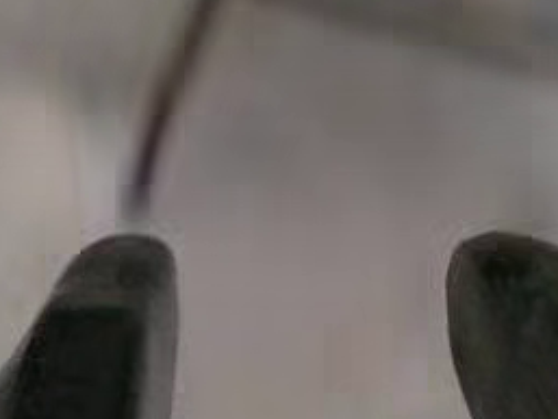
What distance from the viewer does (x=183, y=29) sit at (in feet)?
2.847

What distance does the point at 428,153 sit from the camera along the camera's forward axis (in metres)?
0.849

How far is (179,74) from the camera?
2.819 feet

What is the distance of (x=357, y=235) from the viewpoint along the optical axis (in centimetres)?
81.6

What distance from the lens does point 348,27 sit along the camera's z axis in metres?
0.892

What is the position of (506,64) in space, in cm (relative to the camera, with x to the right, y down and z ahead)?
(21.9, -14.3, 88.8)

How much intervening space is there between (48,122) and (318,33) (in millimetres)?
281

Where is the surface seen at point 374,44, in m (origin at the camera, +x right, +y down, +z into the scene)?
(0.091, -0.165, 0.887)

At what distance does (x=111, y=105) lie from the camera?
83.2cm

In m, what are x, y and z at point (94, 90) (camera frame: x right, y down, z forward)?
(-0.181, -0.116, 0.836)

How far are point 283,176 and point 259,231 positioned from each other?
59 millimetres

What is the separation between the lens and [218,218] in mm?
810

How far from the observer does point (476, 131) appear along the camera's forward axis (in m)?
0.860

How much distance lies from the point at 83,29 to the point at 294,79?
0.705 ft

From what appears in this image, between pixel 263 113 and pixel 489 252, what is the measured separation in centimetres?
76.3

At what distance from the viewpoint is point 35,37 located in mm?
850

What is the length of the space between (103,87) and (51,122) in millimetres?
61

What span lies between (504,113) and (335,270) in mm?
230
